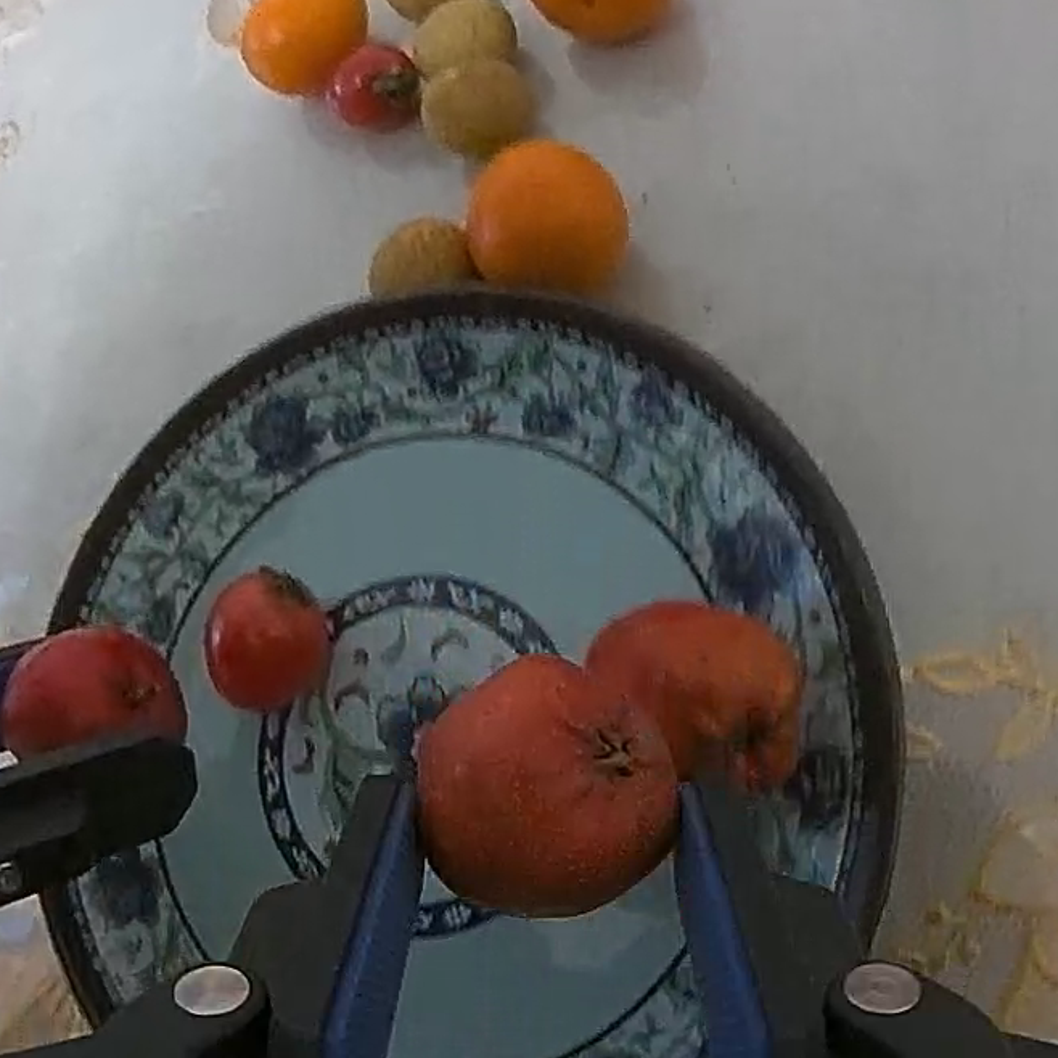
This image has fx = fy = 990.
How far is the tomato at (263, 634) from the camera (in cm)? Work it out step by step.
Real span ≈ 2.5 cm
Edge pixels: (240, 576), (290, 702)
Span in pixels = sqrt((290 - 240)^2 + (702 - 576)^2) = 136 px
Depth = focal length * real span / span in pixels = 990 * 2.5 / 136 = 18.2 cm
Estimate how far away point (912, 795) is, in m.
0.155
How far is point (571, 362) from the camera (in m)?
0.181
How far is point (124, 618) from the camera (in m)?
0.204
